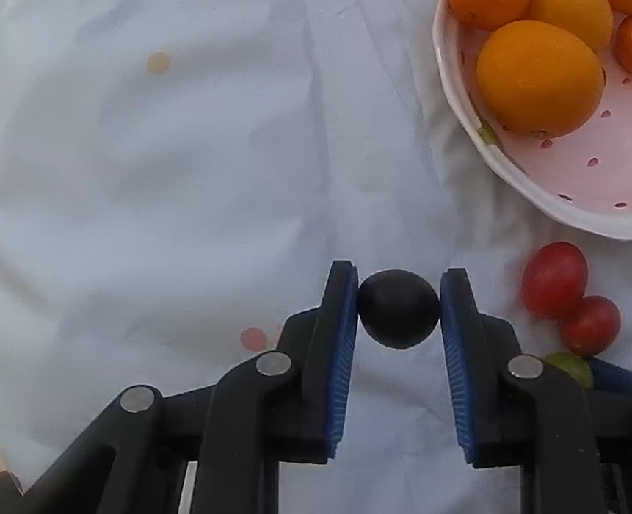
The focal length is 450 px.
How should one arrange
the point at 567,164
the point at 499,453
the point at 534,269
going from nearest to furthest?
the point at 499,453
the point at 534,269
the point at 567,164

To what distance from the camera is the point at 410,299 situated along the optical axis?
12.0 centimetres

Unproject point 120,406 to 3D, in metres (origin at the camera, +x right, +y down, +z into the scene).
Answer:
(-0.038, 0.029, 0.077)

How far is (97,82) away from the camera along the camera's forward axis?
178 millimetres

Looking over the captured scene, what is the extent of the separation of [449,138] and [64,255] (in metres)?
0.187

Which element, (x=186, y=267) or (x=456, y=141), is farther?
(x=456, y=141)

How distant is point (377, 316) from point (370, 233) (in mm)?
78

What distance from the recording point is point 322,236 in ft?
0.623

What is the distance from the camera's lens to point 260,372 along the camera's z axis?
0.278 feet

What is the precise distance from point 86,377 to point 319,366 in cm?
13.2

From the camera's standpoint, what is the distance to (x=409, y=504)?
0.174m

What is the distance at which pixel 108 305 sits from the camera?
0.173 meters

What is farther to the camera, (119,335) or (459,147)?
(459,147)

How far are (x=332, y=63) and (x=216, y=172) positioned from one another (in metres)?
0.076

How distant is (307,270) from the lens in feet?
0.604

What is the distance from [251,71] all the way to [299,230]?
7.4 centimetres

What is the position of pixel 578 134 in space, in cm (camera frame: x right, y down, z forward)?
(14.8, -6.5, 21.8)

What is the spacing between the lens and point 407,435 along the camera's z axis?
0.185 meters

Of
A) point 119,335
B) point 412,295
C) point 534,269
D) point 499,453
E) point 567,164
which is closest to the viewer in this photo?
point 499,453

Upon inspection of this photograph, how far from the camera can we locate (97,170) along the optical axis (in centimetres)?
18.0

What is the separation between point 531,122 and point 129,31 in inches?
7.69

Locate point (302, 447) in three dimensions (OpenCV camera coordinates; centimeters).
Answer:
(-0.4, 3.4, 7.5)

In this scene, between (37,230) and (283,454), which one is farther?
(37,230)
